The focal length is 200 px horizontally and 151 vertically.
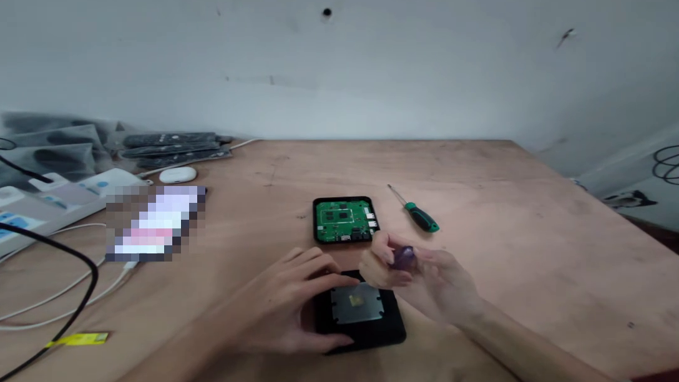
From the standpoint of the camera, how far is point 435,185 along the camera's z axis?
439mm

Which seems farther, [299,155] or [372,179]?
[299,155]

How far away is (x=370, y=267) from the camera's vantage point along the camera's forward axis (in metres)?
0.215

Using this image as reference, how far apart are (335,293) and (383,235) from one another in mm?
131

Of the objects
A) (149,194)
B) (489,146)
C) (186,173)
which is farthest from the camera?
(489,146)

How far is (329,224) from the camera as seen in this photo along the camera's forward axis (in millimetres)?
342

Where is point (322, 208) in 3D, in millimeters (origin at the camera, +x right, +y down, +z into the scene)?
(-30, 44, 363)

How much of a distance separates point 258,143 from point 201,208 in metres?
0.247

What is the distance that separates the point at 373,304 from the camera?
25.7cm

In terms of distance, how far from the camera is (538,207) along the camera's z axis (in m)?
0.409

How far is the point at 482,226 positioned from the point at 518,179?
0.250 meters

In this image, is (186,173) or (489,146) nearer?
(186,173)

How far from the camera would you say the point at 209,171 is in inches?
16.83

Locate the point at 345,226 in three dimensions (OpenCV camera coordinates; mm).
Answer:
(11, 81, 339)

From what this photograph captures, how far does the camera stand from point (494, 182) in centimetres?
46.3

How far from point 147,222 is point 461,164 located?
670 mm

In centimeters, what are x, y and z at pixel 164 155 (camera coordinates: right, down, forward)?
(-37.3, -10.1, 42.8)

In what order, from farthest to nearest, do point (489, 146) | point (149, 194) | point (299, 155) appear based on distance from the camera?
point (489, 146), point (299, 155), point (149, 194)

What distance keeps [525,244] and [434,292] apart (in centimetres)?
26.8

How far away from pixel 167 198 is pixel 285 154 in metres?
0.254

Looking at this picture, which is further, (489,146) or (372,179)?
(489,146)

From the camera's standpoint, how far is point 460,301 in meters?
0.185

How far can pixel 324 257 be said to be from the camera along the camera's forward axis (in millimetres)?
259
